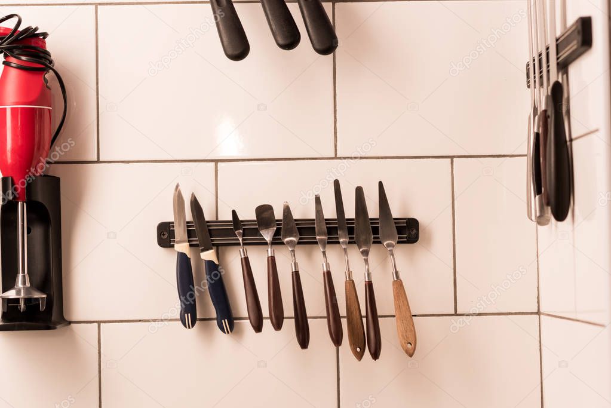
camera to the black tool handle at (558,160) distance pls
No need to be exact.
Approx. 939 mm
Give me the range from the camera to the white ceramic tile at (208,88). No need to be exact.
Approx. 1095 mm
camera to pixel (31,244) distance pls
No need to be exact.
Approx. 1047 mm
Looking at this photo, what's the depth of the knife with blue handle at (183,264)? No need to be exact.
Approx. 1048 mm
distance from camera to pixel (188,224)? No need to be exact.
Approx. 1069 mm
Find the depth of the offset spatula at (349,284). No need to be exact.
Approx. 1033 mm
